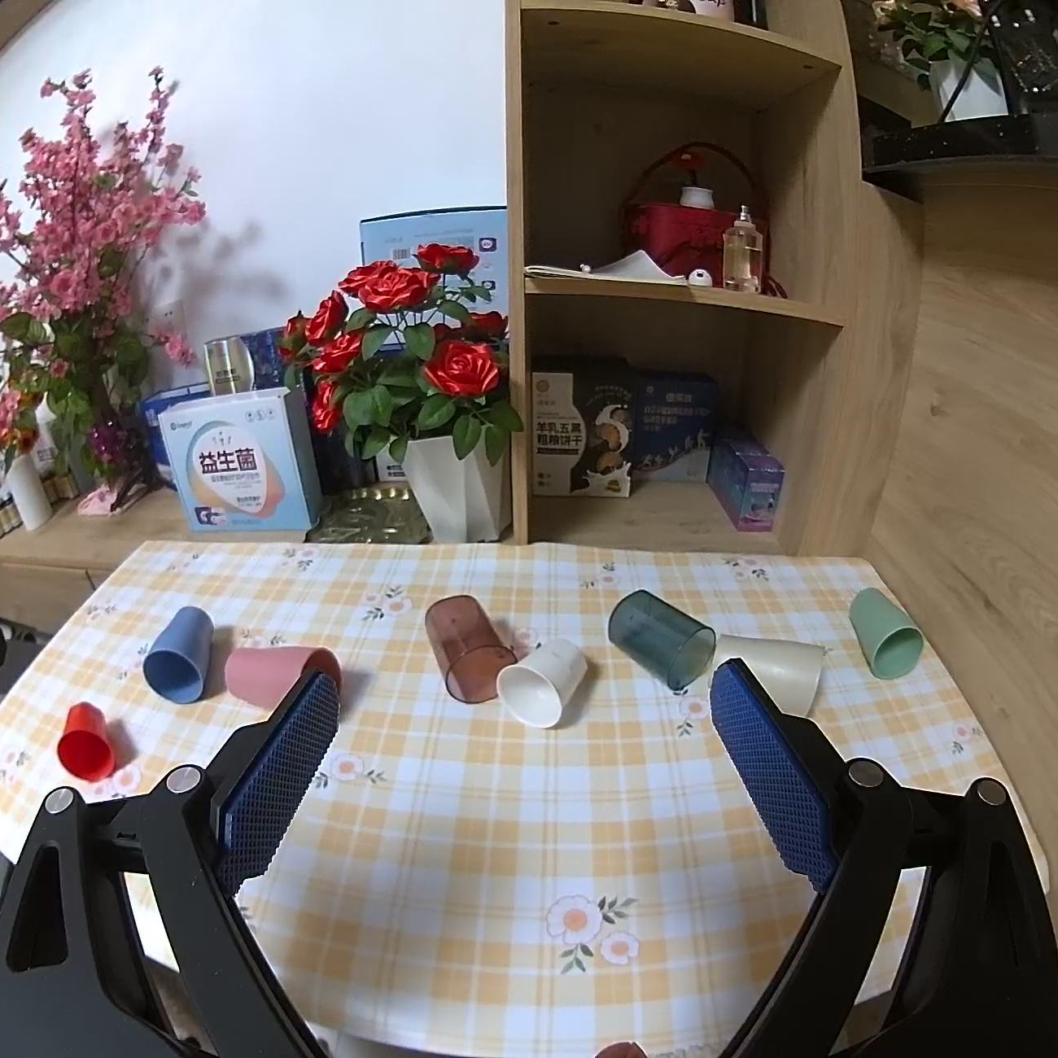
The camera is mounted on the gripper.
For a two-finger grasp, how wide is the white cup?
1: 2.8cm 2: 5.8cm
2

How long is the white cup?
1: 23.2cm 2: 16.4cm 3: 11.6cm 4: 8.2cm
4

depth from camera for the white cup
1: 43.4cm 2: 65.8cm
1

